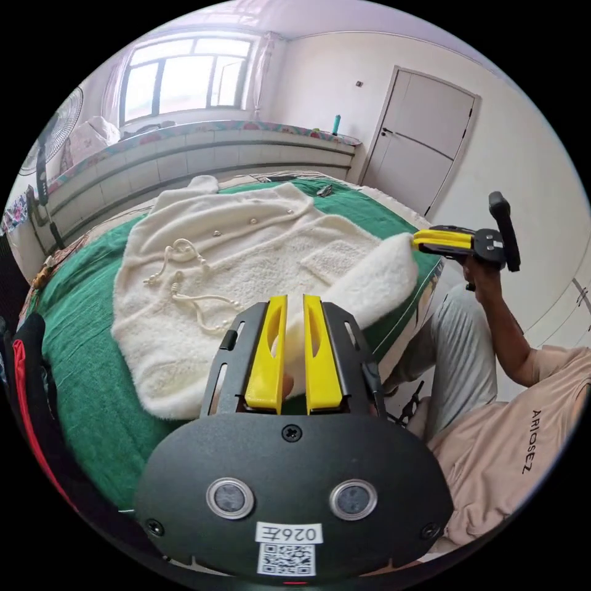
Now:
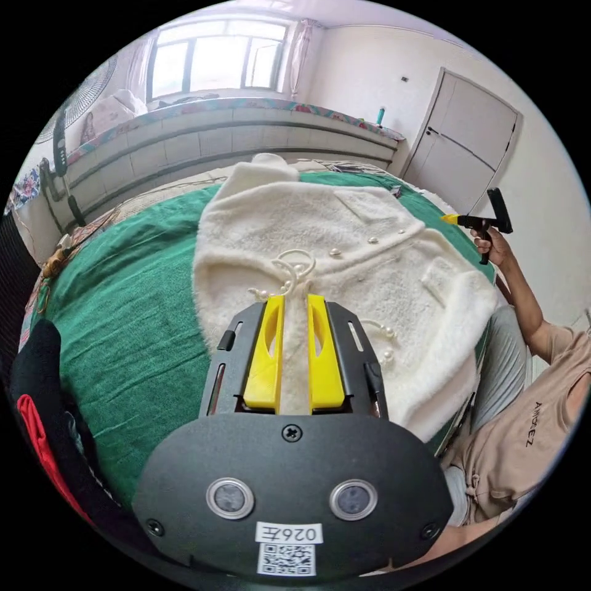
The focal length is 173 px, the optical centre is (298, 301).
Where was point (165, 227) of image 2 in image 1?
[113, 247]
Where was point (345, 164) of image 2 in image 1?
[280, 174]
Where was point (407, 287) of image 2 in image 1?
[280, 269]
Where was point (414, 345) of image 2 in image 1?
hidden
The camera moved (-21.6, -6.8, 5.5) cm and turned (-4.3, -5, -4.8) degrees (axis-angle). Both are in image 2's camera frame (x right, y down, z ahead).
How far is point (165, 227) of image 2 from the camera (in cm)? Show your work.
Match in image 1: (113, 247)
Lens distortion: too large to triangulate
Depth by eye: about 28.7 cm
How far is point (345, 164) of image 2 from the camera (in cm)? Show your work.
Match in image 1: (280, 174)
Lens distortion: too large to triangulate
Depth by eye: about 74.6 cm
